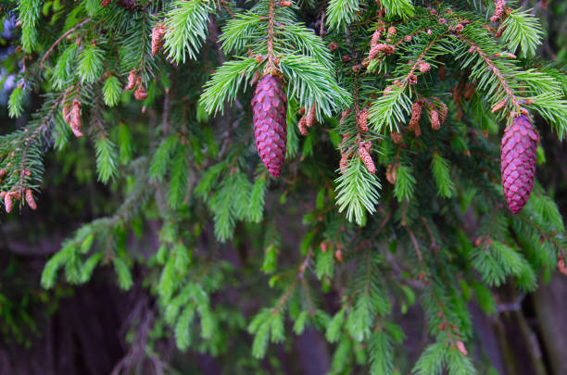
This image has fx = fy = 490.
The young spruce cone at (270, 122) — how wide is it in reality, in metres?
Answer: Around 0.02 metres across.
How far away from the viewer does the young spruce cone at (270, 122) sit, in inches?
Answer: I'd estimate 11 inches.
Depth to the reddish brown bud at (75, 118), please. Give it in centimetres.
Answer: 35 centimetres.
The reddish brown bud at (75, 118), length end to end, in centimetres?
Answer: Best guess, 3 centimetres.
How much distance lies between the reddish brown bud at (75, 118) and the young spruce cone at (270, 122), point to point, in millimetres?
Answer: About 160 millimetres, straight-line.
